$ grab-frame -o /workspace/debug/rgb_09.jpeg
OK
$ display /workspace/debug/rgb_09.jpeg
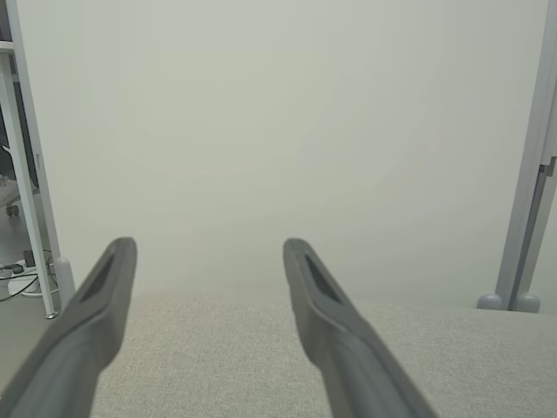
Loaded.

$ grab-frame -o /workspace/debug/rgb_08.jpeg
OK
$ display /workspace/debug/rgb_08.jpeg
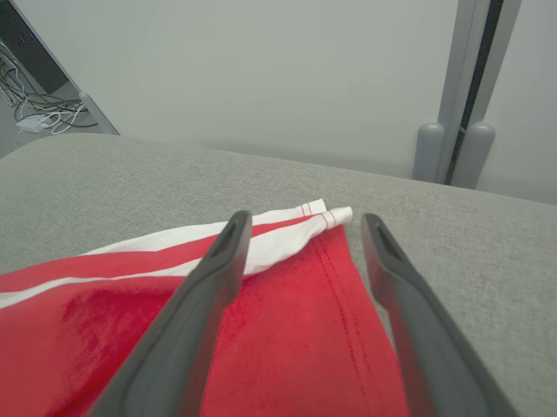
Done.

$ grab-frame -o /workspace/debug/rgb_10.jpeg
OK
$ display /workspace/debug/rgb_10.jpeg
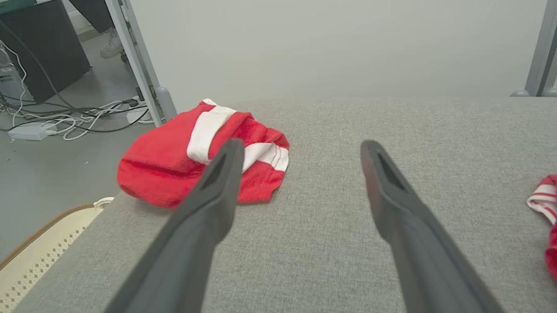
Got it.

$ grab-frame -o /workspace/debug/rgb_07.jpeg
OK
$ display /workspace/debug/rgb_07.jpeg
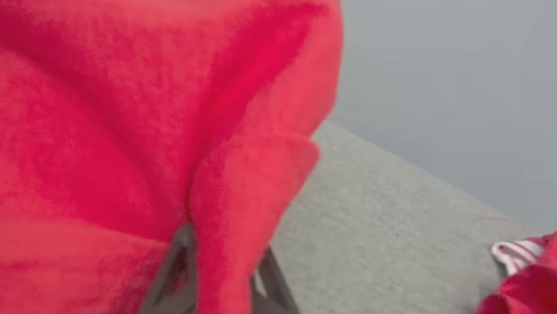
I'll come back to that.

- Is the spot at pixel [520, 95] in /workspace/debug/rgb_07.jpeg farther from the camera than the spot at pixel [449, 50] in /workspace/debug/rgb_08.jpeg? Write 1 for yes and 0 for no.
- 1
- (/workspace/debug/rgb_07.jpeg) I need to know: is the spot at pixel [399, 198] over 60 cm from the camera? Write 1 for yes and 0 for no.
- 0
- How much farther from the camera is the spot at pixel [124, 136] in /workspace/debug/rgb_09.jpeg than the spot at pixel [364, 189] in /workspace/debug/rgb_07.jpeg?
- 54.9 cm
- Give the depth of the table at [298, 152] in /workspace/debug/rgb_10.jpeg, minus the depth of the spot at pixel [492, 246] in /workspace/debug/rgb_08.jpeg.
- 18.7 cm
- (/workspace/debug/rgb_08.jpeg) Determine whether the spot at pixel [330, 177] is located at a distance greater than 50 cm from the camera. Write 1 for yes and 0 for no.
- 0
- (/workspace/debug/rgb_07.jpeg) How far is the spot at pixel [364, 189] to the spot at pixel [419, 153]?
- 33.2 cm
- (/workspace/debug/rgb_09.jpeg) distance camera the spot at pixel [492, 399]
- 34.0 cm
